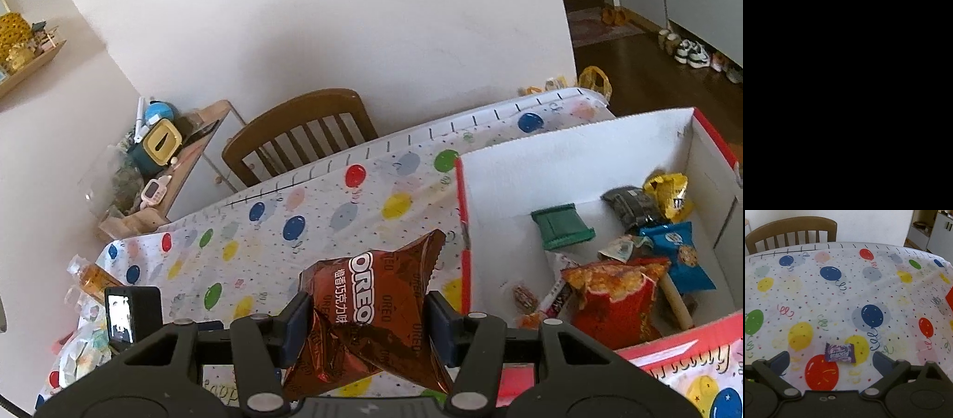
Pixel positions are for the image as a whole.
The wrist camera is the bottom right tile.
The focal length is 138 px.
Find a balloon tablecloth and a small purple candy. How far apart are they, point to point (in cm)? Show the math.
Balloon tablecloth: pixel (816, 291), depth: about 24.9 cm
Small purple candy: pixel (839, 353), depth: about 17.4 cm
Difference across the image: about 10.4 cm
Depth difference = 24.9 - 17.4 = 7.5 cm
Distance = sqrt(difference across the image^2 + depth difference^2) = sqrt(10.4^2 + 7.5^2) = 12.8 cm
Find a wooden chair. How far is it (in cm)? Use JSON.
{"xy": [791, 225], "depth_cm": 51.4}
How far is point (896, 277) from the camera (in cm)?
28.1
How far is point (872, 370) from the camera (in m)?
0.168
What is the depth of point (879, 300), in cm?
23.8
